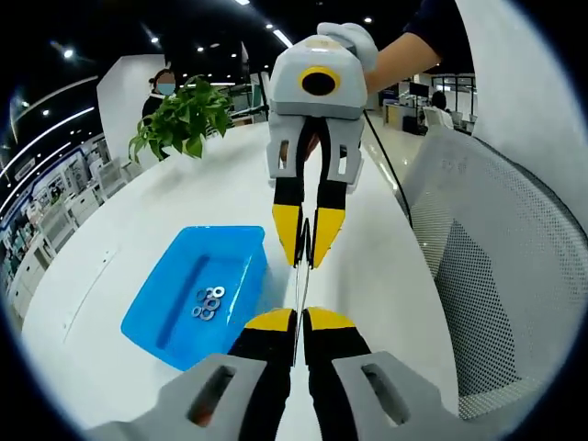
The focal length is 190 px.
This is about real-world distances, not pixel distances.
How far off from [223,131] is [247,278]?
0.606 m

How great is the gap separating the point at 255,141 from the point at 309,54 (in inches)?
33.80

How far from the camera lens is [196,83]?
0.468 meters

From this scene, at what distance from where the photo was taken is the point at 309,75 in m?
0.101

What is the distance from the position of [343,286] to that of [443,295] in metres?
0.147

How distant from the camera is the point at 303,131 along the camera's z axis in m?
0.154

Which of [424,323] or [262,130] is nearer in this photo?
[424,323]

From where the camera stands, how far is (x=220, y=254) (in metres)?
0.244

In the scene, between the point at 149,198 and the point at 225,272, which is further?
the point at 149,198

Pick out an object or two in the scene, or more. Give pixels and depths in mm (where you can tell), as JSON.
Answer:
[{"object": "container", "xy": [166, 298], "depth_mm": 178}, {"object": "mesh chair", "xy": [496, 266]}, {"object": "tweezers", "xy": [300, 277]}]

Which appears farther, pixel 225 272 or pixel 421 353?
pixel 225 272

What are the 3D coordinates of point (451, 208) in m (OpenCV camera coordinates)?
(0.230, -0.020, 0.223)

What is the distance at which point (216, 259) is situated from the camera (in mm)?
249

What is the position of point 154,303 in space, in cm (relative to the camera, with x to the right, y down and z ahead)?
(-16.0, 9.1, 15.8)

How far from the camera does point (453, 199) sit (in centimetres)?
22.1

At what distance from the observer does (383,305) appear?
0.172 m

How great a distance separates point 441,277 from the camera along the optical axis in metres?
0.207

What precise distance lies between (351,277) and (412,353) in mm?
112
